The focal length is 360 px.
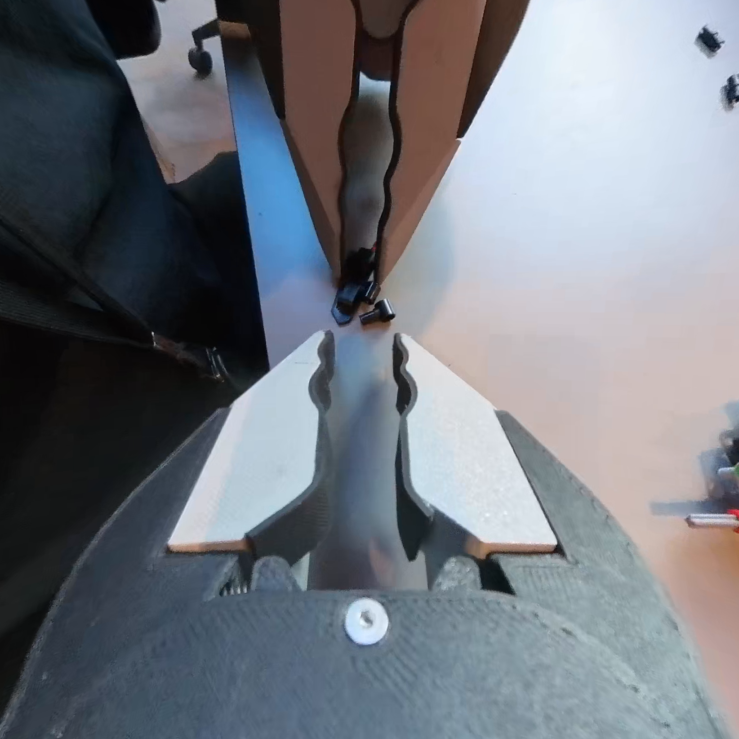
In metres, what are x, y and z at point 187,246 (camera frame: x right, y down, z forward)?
(-0.093, -0.063, 0.185)

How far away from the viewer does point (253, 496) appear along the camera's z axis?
0.233 feet

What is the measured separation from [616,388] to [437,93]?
5.37 inches

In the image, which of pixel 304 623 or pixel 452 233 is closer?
pixel 304 623

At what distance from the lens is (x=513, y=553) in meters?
0.064

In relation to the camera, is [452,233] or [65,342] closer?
[65,342]

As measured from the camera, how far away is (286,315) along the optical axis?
0.171 meters

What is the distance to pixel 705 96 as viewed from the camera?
20.6cm

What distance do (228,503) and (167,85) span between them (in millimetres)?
1587

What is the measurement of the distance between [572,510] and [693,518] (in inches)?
3.65

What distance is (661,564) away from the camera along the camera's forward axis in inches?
5.37

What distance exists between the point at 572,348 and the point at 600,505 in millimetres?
109

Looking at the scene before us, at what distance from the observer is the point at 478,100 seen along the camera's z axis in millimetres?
127

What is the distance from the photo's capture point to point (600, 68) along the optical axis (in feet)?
0.703

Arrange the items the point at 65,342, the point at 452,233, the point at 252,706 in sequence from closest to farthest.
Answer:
the point at 252,706 → the point at 65,342 → the point at 452,233

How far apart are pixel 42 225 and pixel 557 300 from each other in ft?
0.666

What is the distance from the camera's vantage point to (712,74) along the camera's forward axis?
211 mm

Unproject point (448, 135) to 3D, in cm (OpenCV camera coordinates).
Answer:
(2.9, -8.5, 13.2)

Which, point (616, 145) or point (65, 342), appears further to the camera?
point (616, 145)

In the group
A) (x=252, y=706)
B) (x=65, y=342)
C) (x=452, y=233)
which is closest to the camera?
(x=252, y=706)

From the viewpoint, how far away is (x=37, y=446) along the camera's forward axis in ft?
0.383

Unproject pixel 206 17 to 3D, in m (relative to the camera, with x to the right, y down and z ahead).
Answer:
(-0.571, -1.227, 1.268)
